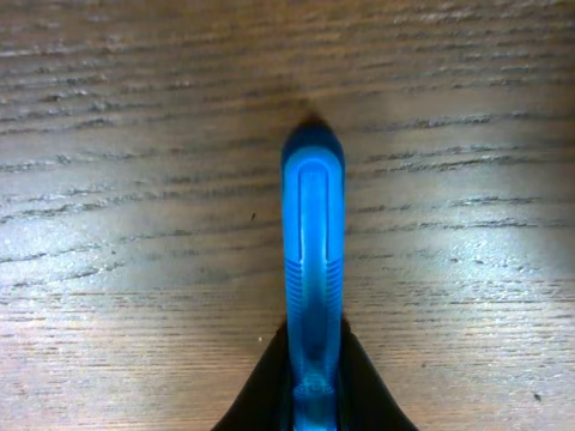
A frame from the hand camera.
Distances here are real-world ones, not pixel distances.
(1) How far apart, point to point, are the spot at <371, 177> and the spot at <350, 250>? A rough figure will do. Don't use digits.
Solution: seventeen millimetres
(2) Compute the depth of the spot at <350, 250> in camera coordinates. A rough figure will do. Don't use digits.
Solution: seventy-nine millimetres
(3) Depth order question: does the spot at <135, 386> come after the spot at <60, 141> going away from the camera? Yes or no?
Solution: yes
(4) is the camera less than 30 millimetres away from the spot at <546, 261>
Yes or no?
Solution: no
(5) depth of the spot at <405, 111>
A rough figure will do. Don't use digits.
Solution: sixty-three millimetres
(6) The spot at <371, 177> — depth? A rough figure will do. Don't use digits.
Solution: seventy millimetres
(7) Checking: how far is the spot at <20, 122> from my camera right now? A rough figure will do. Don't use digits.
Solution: sixty-six millimetres
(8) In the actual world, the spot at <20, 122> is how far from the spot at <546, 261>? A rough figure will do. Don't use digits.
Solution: one hundred three millimetres
